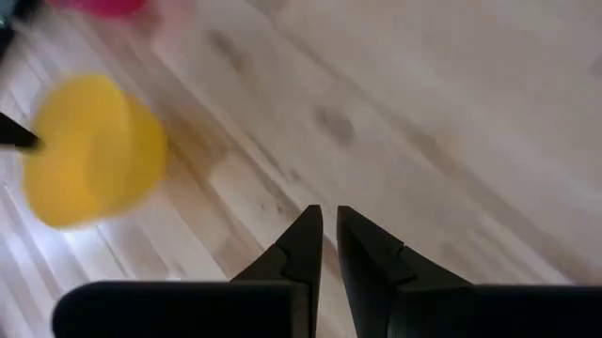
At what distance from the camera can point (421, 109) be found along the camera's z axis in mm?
204

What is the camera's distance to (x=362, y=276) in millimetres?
77

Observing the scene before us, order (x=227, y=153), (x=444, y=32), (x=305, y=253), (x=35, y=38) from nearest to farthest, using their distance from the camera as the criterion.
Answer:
1. (x=305, y=253)
2. (x=444, y=32)
3. (x=227, y=153)
4. (x=35, y=38)

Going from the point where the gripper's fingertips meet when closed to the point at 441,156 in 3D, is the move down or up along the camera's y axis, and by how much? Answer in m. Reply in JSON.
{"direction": "up", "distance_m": 0.029}

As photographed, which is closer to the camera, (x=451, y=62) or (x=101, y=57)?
(x=451, y=62)

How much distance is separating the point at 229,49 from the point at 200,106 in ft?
0.185

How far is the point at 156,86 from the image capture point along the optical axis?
0.972ft

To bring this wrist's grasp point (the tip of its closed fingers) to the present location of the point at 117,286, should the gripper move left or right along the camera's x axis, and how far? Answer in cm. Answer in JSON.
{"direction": "left", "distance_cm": 3.1}

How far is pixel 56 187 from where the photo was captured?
0.747 ft

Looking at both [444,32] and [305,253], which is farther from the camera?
[444,32]

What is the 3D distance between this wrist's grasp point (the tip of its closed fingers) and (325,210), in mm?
118

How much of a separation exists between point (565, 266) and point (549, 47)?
0.422ft

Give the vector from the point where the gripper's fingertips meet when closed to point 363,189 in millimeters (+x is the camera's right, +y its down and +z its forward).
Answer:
(33, -7, 108)

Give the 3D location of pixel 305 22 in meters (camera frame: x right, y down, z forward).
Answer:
(0.001, -0.119, 0.239)

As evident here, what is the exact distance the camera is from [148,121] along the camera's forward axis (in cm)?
22.7

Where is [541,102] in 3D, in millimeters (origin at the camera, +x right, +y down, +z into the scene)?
(142, -41, 180)

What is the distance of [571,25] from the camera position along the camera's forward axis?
176mm

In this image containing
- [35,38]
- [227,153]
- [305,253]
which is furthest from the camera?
[35,38]

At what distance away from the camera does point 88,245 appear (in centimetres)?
32.4

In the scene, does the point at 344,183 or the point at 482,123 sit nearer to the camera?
the point at 482,123

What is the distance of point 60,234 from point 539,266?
44.8 cm

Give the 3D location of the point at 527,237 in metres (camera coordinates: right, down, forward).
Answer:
(0.134, 0.039, 0.180)

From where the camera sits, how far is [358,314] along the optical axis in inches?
3.22

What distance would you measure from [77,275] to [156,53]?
0.834 feet

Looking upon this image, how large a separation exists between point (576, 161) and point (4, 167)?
0.587 m

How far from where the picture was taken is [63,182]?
22.7 cm
